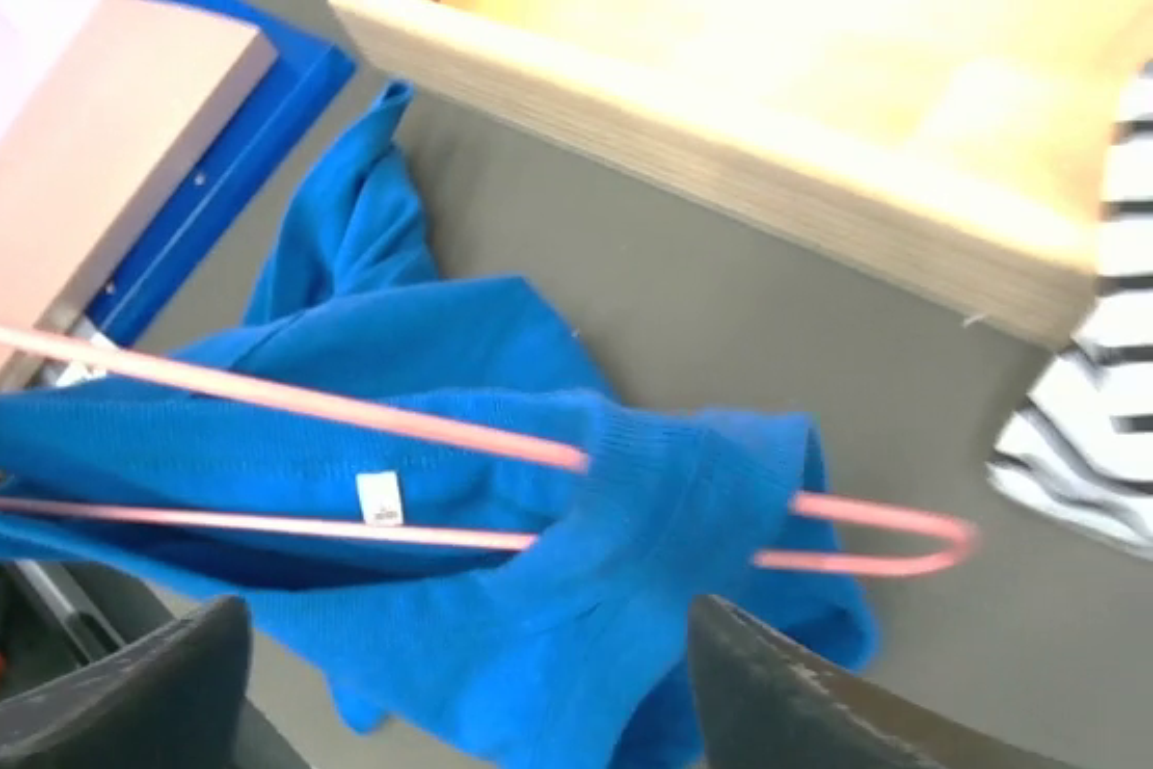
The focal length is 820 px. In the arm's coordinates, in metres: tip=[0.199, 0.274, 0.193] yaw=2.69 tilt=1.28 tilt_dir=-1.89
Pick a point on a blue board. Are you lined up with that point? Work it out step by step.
Blue board: at (310, 69)
Going straight down, the gripper lands at: (642, 709)
Error right in the image ≈ -0.176 m
Error up in the image ≈ 0.380 m
Image right, in the arm's axes = (cos(yaw), sin(yaw)) = (cos(2.69), sin(2.69)) = (-0.900, 0.436)
Image up, in the arm's axes = (-sin(yaw), cos(yaw)) = (-0.436, -0.900)
Move = error right · image right + error up · image up = -0.176 · (-0.900, 0.436) + 0.380 · (-0.436, -0.900) = (-0.007, -0.419) m
New position = tip + move = (0.199, 0.274) + (-0.007, -0.419) = (0.192, -0.145) m
Distance to move = √((-0.007)² + (-0.419)²) = 0.419 m
Lined up (within 0.02 m)? 0.419 ≥ 0.02, so no
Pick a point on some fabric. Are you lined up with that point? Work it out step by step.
Fabric: at (1073, 458)
Going straight down, the gripper lands at: (642, 709)
Error right in the image ≈ 0.134 m
Error up in the image ≈ 0.064 m
Image right, in the arm's axes = (cos(yaw), sin(yaw)) = (cos(2.69), sin(2.69)) = (-0.900, 0.436)
Image up, in the arm's axes = (-sin(yaw), cos(yaw)) = (-0.436, -0.900)
Move = error right · image right + error up · image up = 0.134 · (-0.900, 0.436) + 0.064 · (-0.436, -0.900) = (-0.149, 0.001) m
New position = tip + move = (0.199, 0.274) + (-0.149, 0.001) = (0.050, 0.275) m
Distance to move = √((-0.149)² + 0.001²) = 0.149 m
Lined up (within 0.02 m)? 0.149 ≥ 0.02, so no
